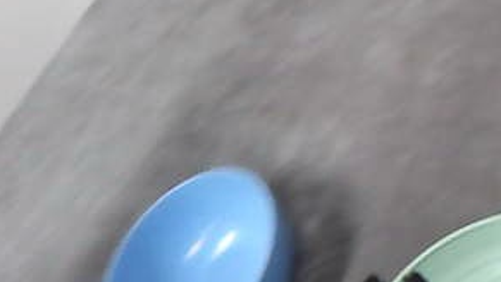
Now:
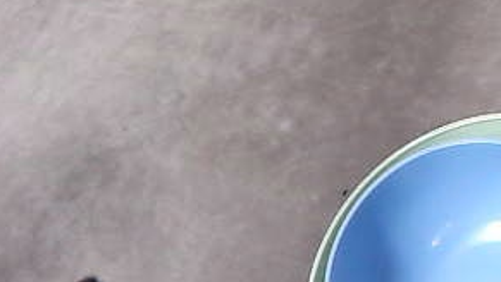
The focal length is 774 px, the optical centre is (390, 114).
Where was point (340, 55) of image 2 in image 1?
[363, 152]
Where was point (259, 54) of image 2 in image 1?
[284, 154]
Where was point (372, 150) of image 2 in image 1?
[400, 251]
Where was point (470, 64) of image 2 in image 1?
[494, 156]
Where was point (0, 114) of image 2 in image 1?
[38, 226]
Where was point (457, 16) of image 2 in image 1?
[477, 106]
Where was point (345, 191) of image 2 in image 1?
out of view
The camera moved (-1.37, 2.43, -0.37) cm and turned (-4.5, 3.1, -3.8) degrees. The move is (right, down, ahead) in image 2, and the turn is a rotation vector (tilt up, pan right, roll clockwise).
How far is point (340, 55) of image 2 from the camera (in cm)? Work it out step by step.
Same point in image 1: (363, 152)
Lens distortion: small
Without the rotation = (363, 152) rotated by (4.5, -3.1, 3.8) degrees = (321, 88)
Parallax in y = 88 − 55 = 33 px
Pixels from centre = 88 − 114 = -26 px
Depth = (focal length × move down − pixels from centre × move ahead) ÷ parallax = (774 × 2.43 − (-26) × (-0.37)) ÷ 33 = (1880.82 − 9.62) ÷ 33 = 1871.2 ÷ 33 = 56.7 cm
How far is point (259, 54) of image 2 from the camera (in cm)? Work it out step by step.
Same point in image 1: (284, 154)
Lens distortion: small
Without the rotation = (284, 154) rotated by (4.5, -3.1, 3.8) degrees = (241, 85)
Parallax in y = 85 − 54 = 31 px
Pixels from centre = 85 − 114 = -29 px
Depth = (focal length × move down − pixels from centre × move ahead) ÷ parallax = (774 × 2.43 − (-29) × (-0.37)) ÷ 31 = (1880.82 − 10.73) ÷ 31 = 1870.09 ÷ 31 = 60.3 cm
